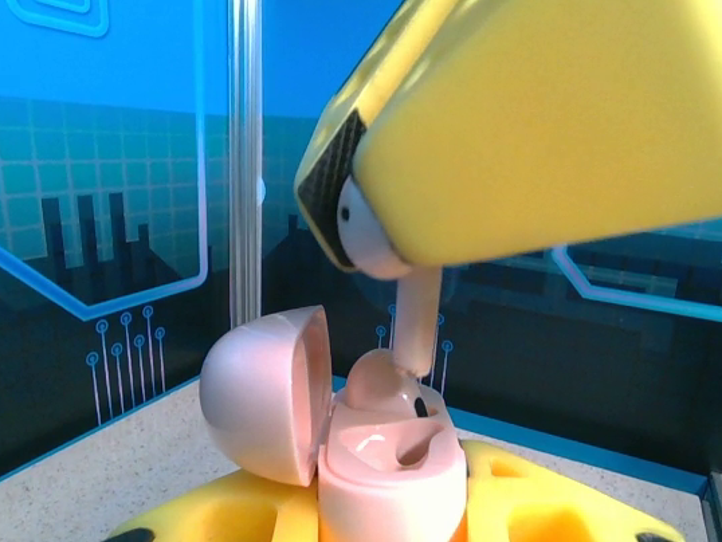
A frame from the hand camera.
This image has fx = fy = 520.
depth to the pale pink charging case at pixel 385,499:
60 millimeters
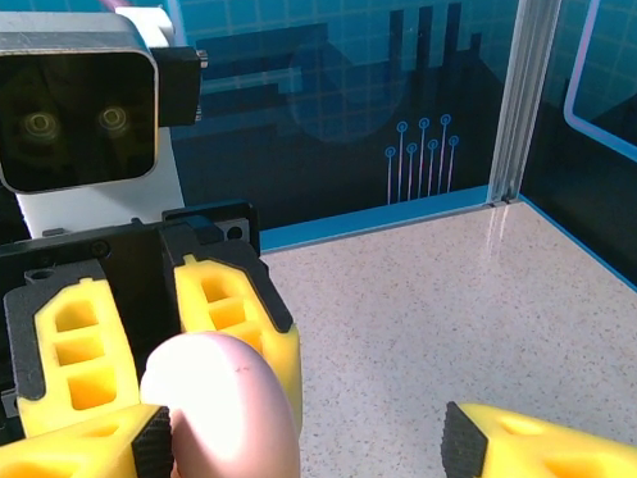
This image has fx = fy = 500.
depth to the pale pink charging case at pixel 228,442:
88 millimeters
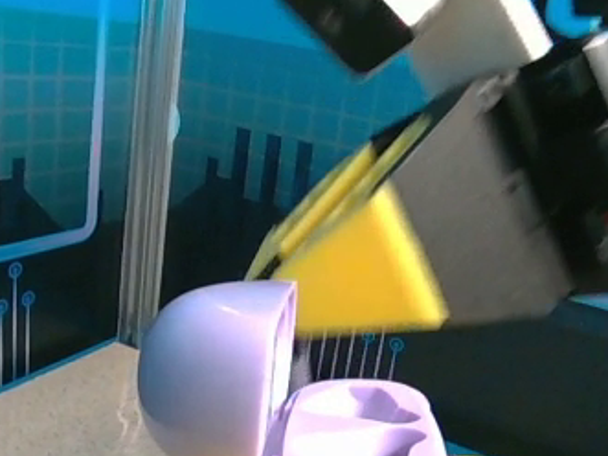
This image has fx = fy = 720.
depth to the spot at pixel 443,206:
167 millimeters
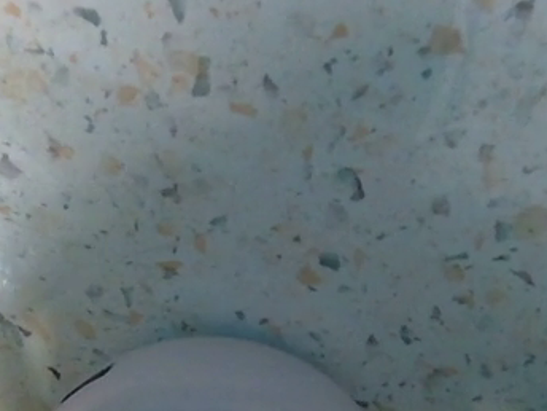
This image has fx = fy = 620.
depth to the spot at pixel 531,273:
78 millimeters
